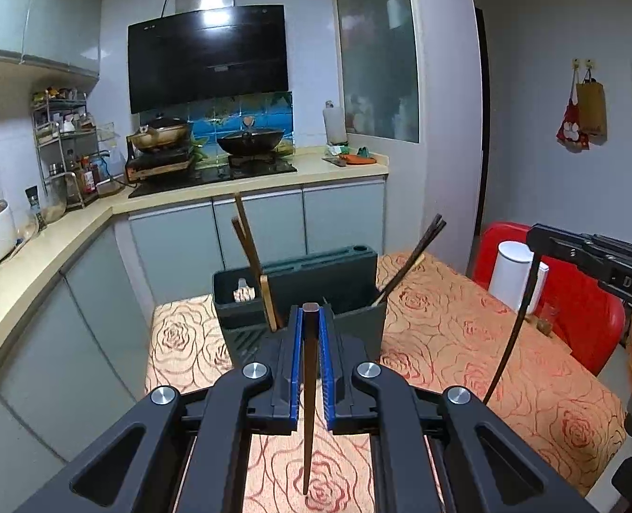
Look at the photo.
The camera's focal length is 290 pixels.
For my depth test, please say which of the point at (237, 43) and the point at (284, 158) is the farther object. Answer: The point at (284, 158)
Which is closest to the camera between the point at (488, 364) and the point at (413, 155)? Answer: The point at (488, 364)
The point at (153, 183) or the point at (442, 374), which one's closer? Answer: The point at (442, 374)
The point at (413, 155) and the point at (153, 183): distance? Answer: Approximately 1.173 m
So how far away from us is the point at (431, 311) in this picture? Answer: Approximately 0.511 m
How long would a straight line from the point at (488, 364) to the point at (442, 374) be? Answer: Approximately 0.084 m
